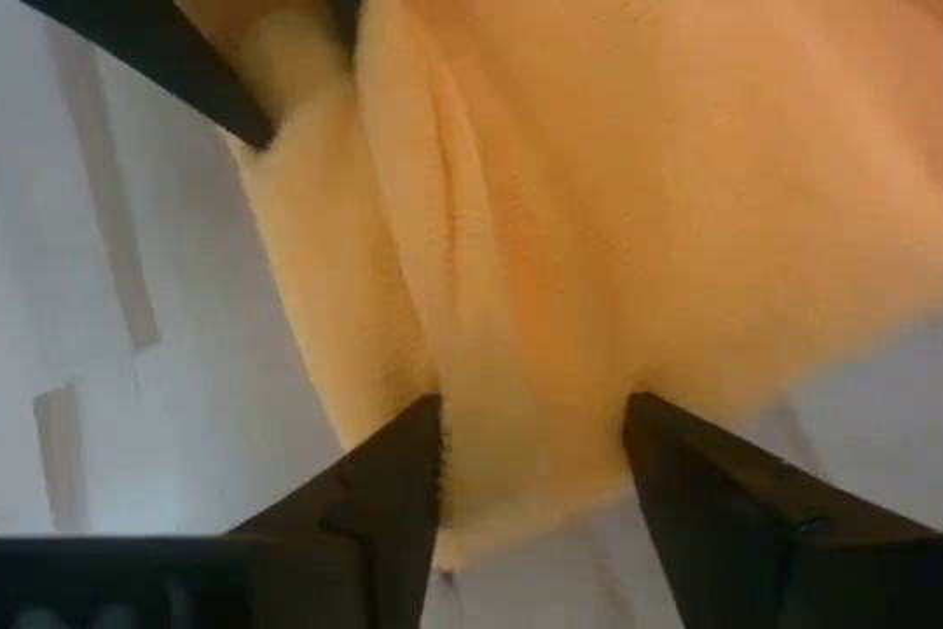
Q: To line the hand up with the orange towel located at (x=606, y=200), how far left or right, and how far up or down? Answer in a sentence.
A: Jog 0.6 inches to the right and 1.4 inches up.
Q: What's the forward offset of the orange towel from the fingertips along the tool axis? Tell me briefly.
A: 1.0 inches.
